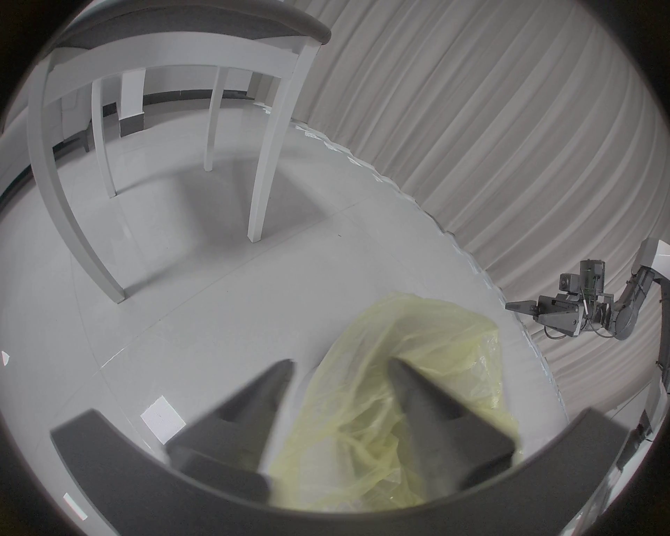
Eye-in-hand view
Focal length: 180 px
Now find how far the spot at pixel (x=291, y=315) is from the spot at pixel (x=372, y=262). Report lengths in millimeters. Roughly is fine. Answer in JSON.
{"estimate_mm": 326}
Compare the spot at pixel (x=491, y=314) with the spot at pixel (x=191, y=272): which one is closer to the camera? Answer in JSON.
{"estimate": "spot at pixel (x=191, y=272)"}
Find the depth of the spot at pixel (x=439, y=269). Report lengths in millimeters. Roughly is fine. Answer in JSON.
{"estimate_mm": 780}
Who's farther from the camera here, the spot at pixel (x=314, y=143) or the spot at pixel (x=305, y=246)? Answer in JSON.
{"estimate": "spot at pixel (x=314, y=143)"}
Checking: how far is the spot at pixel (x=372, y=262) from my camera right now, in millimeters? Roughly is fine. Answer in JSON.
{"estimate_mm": 586}
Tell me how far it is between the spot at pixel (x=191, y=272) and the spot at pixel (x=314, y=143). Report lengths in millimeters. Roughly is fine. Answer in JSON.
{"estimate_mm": 1170}
